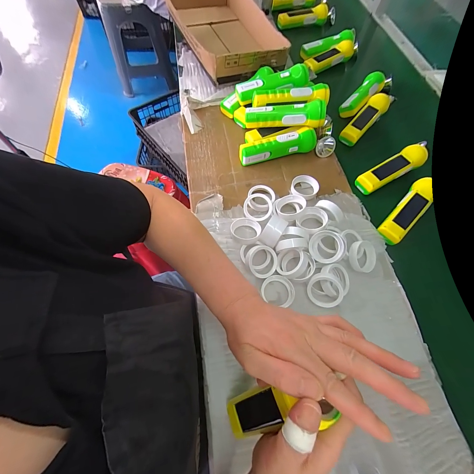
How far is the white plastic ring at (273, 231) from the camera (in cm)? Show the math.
Endpoints: (281, 217), (264, 245)
Real size ≈ 5.4 cm
Size in pixels = √((281 − 264)² + (245 − 217)²) = 33 px
Focal length ≈ 230 px
Distance = focal length × real size / size in pixels = 230 × 5.4 / 33 = 37.6 cm
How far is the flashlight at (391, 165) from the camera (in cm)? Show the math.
Endpoints: (356, 187), (427, 148)
Real size ≈ 16.3 cm
Size in pixels = √((427 − 356)² + (187 − 148)²) = 81 px
Distance = focal length × real size / size in pixels = 230 × 16.3 / 81 = 46.3 cm
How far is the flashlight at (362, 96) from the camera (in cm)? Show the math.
Endpoints: (338, 115), (391, 77)
Real size ≈ 15.7 cm
Size in pixels = √((391 − 338)² + (115 − 77)²) = 65 px
Distance = focal length × real size / size in pixels = 230 × 15.7 / 65 = 55.6 cm
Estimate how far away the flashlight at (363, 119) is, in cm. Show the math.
Endpoints: (389, 94), (342, 143)
Real size ≈ 15.5 cm
Size in pixels = √((389 − 342)² + (143 − 94)²) = 68 px
Distance = focal length × real size / size in pixels = 230 × 15.5 / 68 = 52.4 cm
